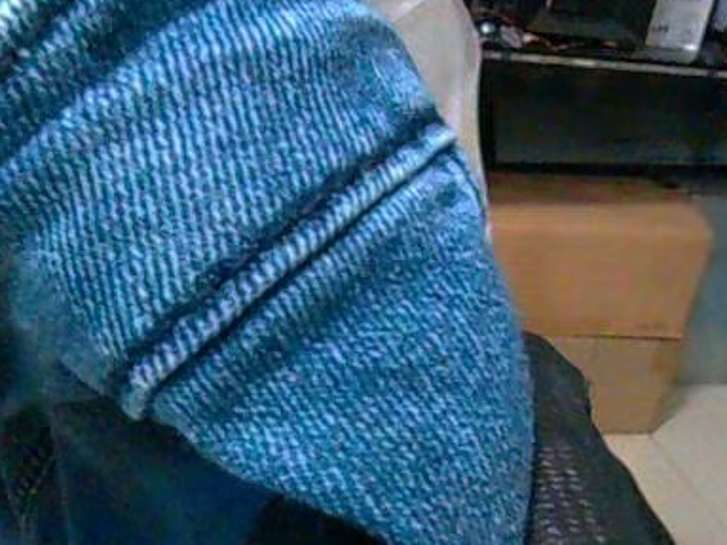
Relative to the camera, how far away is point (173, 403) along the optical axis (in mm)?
63

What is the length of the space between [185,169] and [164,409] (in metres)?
0.020

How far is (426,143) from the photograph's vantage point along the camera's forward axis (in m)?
0.074

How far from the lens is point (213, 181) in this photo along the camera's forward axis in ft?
0.210

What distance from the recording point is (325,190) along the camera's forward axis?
0.065m

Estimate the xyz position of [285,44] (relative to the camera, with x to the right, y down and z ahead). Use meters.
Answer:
(-0.007, -0.020, 0.068)

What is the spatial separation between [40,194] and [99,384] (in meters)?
0.017

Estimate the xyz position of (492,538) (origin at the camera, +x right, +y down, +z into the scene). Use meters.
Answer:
(0.010, 0.021, 0.059)

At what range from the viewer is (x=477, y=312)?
0.066 m

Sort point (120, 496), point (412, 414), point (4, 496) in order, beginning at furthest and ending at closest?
point (4, 496) → point (120, 496) → point (412, 414)

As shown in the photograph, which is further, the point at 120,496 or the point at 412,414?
the point at 120,496

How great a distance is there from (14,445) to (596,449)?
3.69 inches

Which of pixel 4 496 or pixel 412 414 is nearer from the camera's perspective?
pixel 412 414

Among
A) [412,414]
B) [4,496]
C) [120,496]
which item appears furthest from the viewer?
[4,496]

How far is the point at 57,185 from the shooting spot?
0.066 meters

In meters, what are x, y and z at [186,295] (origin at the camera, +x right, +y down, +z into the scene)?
(-0.014, 0.002, 0.062)

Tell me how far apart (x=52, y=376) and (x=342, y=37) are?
0.148ft

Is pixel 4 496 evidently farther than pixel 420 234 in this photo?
Yes

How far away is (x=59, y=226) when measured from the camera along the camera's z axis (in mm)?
66

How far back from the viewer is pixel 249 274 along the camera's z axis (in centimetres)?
6.2

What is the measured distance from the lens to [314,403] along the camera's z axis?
0.199 feet

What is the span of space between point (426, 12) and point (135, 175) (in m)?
0.519

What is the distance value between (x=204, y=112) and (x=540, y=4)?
1.012m
